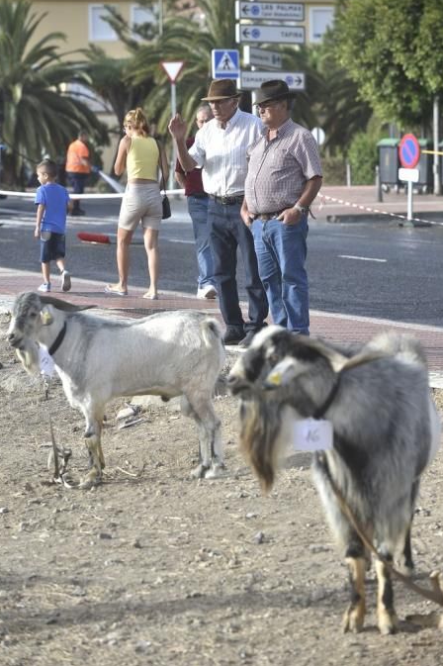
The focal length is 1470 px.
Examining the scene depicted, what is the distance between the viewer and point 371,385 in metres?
5.40

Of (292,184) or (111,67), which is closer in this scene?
(292,184)

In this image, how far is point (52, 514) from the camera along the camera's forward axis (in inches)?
299

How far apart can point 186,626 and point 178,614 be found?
0.15m

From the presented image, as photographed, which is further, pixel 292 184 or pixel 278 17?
pixel 278 17

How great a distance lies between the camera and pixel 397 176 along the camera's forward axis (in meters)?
33.0

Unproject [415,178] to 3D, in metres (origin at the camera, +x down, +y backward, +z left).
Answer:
(-2.60, -24.91, -3.28)

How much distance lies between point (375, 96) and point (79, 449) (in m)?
27.3

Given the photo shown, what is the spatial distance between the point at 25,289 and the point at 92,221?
12547 mm

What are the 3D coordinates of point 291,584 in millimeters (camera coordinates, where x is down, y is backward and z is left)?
(1055, -6192, -293)

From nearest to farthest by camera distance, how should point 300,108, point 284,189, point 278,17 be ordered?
point 284,189, point 278,17, point 300,108

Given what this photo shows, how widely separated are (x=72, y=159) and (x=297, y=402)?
26368 millimetres

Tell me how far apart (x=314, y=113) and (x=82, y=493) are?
1602 inches

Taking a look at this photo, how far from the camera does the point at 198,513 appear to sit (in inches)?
293

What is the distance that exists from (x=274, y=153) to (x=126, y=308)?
335 centimetres

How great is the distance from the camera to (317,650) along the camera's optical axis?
18.0 ft

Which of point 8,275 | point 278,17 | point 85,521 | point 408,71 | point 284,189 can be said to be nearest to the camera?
point 85,521

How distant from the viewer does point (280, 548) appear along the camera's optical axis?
22.0ft

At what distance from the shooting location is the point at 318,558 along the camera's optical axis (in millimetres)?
6508

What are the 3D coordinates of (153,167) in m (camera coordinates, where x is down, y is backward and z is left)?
(-1.50, -13.38, 0.61)

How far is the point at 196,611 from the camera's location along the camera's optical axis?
5926mm

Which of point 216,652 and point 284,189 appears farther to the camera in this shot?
point 284,189

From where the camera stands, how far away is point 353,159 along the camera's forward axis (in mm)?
42573
